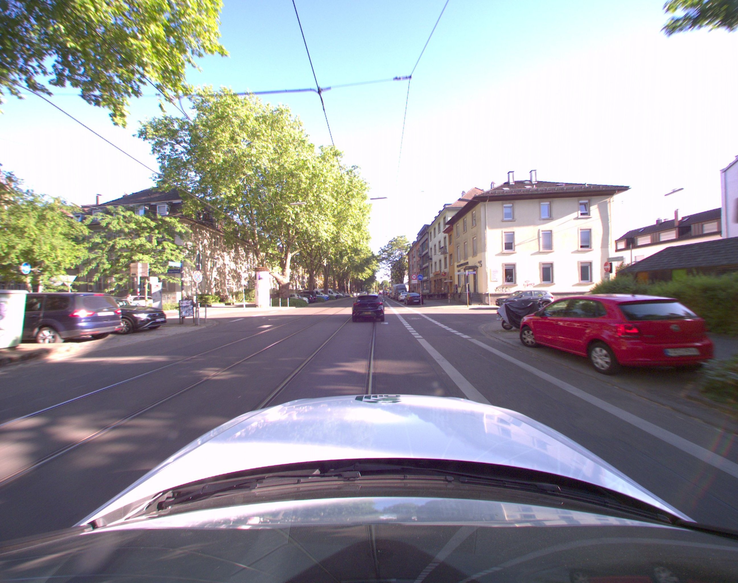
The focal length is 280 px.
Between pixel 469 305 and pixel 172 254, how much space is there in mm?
28396

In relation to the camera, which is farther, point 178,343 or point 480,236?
point 480,236

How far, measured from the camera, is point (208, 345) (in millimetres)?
8478

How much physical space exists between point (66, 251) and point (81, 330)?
11933 mm

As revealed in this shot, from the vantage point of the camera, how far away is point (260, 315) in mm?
19789

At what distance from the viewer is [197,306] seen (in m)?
16.7

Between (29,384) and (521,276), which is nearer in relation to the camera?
(29,384)

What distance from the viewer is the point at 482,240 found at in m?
25.8

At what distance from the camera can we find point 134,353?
7756 millimetres

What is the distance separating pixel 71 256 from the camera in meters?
16.8

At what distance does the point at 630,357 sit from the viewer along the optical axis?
4.70m

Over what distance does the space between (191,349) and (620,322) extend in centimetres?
1025

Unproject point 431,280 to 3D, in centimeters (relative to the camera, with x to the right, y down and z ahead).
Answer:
(1114, -177, 5332)

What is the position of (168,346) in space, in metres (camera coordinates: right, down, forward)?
(-6.47, 1.76, 8.69)

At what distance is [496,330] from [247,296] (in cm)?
4162

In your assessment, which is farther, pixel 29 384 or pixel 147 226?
pixel 147 226

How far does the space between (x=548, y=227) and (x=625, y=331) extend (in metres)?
24.3

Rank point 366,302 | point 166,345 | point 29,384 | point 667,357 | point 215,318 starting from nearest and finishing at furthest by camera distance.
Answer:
1. point 667,357
2. point 29,384
3. point 166,345
4. point 366,302
5. point 215,318

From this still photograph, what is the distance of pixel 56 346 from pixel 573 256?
32.4 meters

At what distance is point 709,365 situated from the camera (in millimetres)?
4132

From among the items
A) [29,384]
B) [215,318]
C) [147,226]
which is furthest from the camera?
[147,226]

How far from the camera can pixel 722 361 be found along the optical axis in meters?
4.02

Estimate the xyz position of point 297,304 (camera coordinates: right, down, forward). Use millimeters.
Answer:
(-8532, 1569, 30964)
